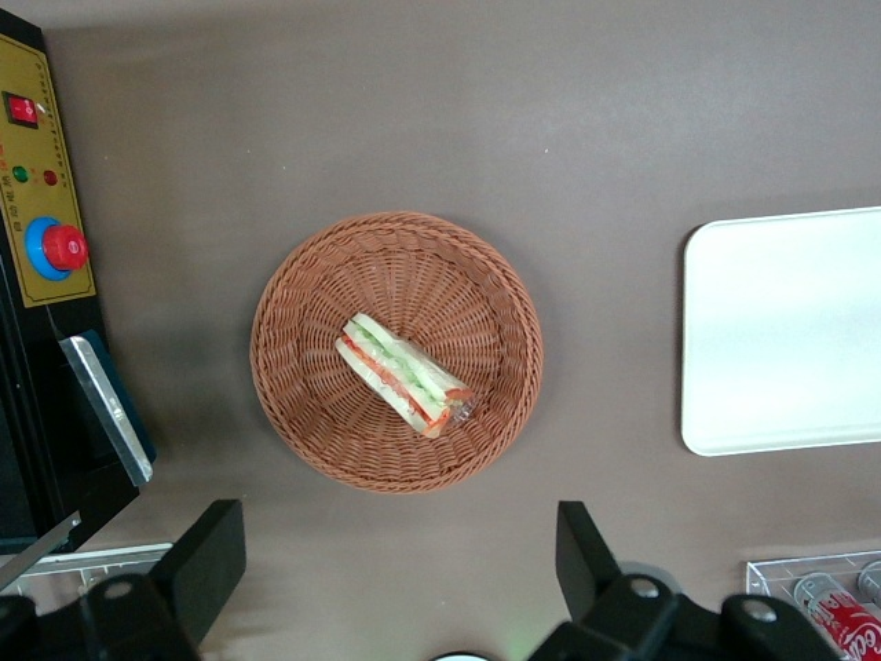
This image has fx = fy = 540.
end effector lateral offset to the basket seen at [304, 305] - 13.4 centimetres to the left.
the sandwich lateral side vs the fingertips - Left.
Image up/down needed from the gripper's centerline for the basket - Up.
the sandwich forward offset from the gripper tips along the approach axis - 33.4 centimetres.
